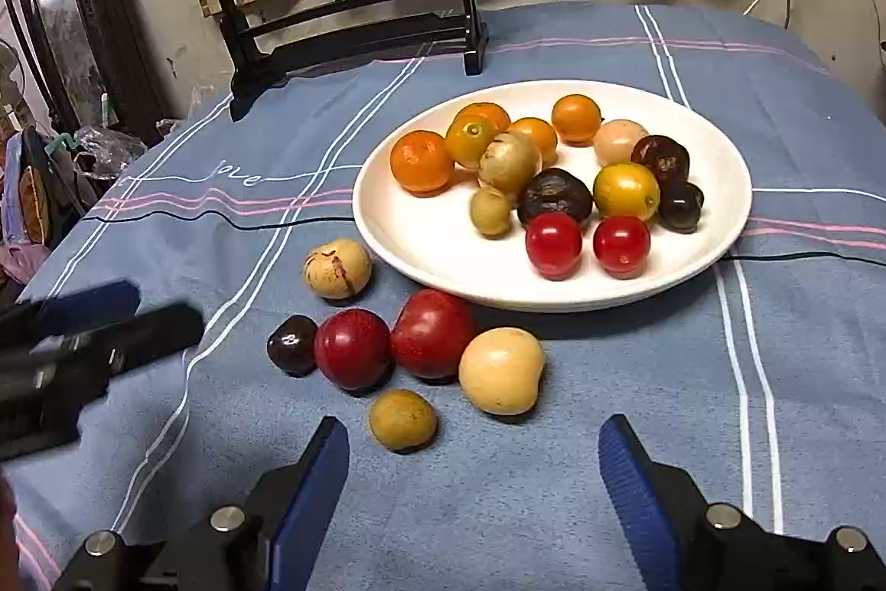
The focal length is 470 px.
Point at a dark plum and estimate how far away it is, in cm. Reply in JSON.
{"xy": [292, 344], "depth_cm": 23.4}
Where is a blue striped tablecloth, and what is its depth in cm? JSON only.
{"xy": [866, 379], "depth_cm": 17.3}
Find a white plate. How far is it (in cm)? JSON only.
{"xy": [422, 241], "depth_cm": 28.6}
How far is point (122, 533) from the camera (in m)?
0.18
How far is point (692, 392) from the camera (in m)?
0.20
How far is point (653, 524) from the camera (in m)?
0.08
